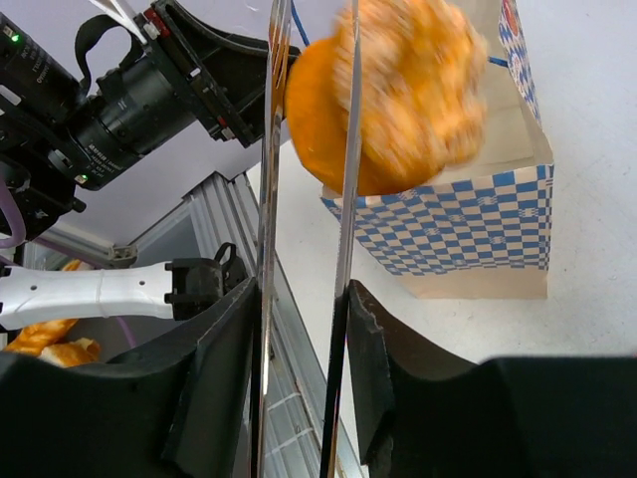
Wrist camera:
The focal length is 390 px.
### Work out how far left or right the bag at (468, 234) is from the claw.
Right by 12.3 centimeters.

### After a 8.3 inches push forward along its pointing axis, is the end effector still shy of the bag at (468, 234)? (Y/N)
N.

